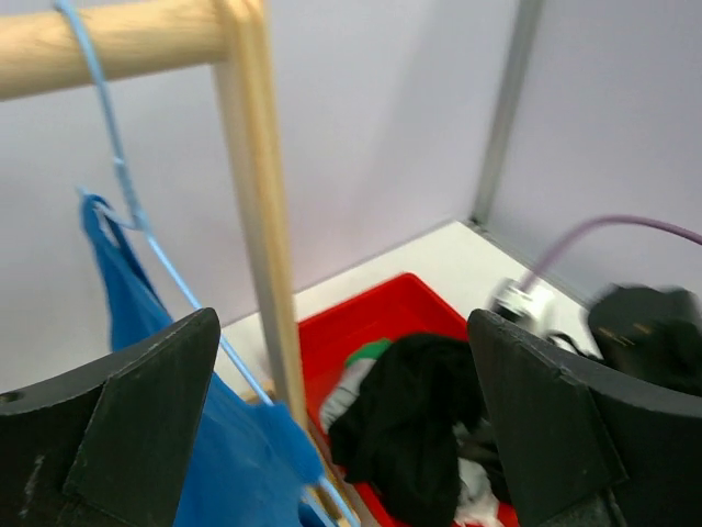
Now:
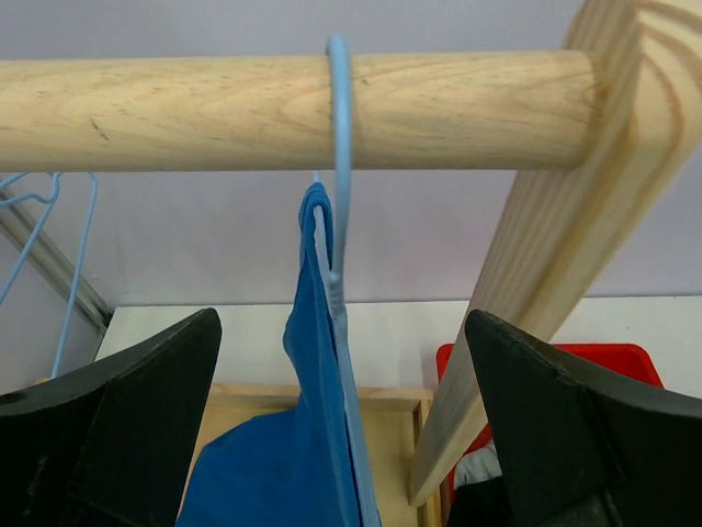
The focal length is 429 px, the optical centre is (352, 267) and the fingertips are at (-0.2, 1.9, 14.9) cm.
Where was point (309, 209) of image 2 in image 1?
[88, 209]
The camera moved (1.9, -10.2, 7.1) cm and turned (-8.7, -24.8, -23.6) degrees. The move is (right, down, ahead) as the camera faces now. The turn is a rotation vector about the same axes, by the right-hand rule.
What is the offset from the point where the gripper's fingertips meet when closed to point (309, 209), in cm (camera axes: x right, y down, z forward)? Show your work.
Same point in image 1: (88, 209)
Lens distortion: small
With the camera's turn undone = (88, 209) rotated by (8.7, 24.8, 23.6) degrees = (342, 97)
Parallax in y = 97 − 209 = -112 px
Pixels from centre = 97 − 267 = -170 px
Depth = (focal length × move down − pixels from centre × move ahead) ÷ parallax = (429 × (-10.2) − (-170) × 7.1) ÷ (-112) = (-4375.8 − (-1207)) ÷ (-112) = -3168.8 ÷ (-112) = 28.3 cm
Right of the camera = (x − centre x) × depth ÷ focal length = (309 − 352) × 28.3 ÷ 429 = -2.8 cm
Down from the camera = (y − centre y) × depth ÷ focal length = (209 − 267) × 28.3 ÷ 429 = -3.8 cm
From the fingertips = (right, down, depth) − fingertips = (-2.8, -3.8, 28.3) − (-0.2, 1.9, 14.9) = (-2.6, -5.7, 13.4) cm
If I closed now, would that point be between the fingertips? no
